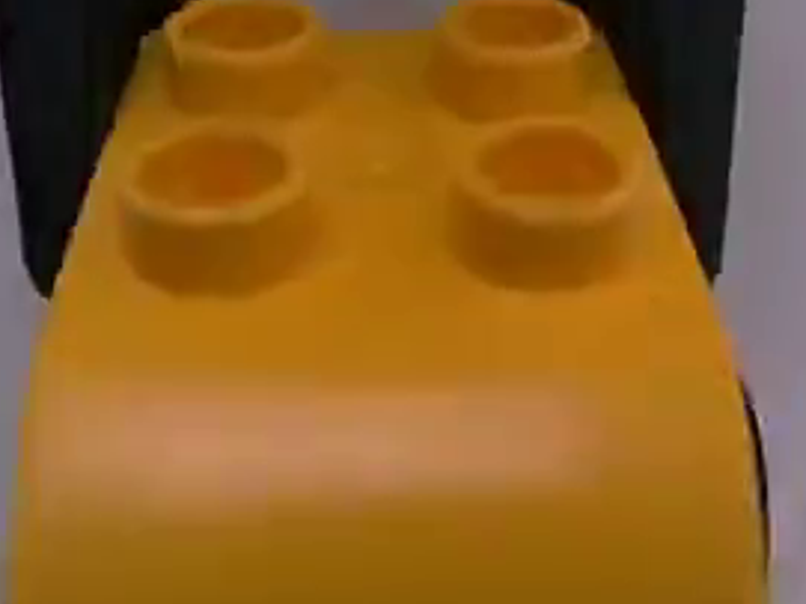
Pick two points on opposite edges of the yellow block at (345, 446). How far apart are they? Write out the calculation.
Physical span ≈ 3.4 cm
Edge pixels: (23, 453), (748, 438)
Span in the image = sqrt((748 - 23)^2 + (453 - 438)^2) = 725 px
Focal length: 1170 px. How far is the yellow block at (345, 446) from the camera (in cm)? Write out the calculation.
Depth = focal length * physical span / span in the image = 1170 * 3.4 / 725 = 5.5 cm
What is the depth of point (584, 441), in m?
0.05
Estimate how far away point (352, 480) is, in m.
0.05
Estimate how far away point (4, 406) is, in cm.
13.4
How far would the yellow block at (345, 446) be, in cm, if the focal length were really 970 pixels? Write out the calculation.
Depth = focal length * physical span / span in the image = 970 * 3.4 / 725 = 4.5 cm
